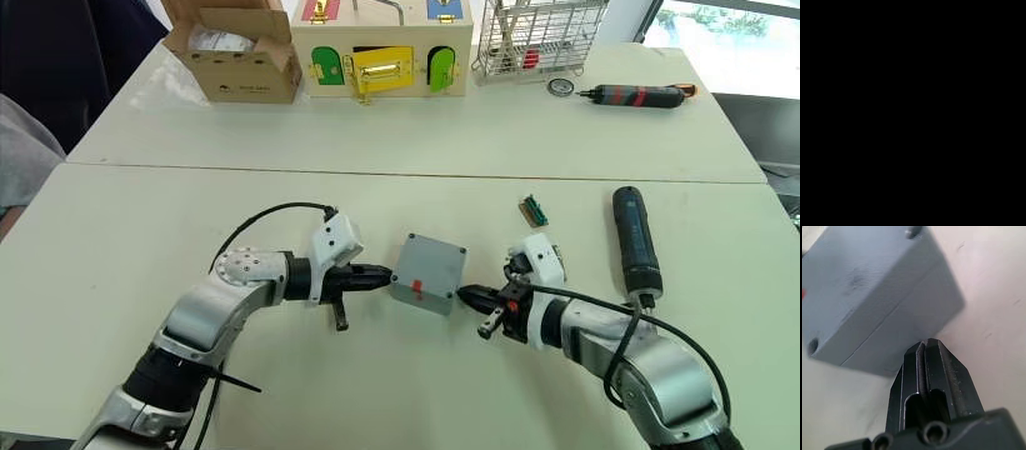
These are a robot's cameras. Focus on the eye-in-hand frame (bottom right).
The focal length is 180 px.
camera-to-box at 871,296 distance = 0.067 meters
the spot at 874,303 depth estimate = 0.070 meters
the spot at 865,335 depth from viewpoint = 0.077 meters
true distance the spot at 862,418 to the box at 871,296 = 0.073 meters
dist the spot at 910,391 to the spot at 865,335 = 0.031 meters
the spot at 910,391 vs the spot at 862,418 nearer camera = the spot at 910,391
camera range to the spot at 870,310 = 0.072 meters
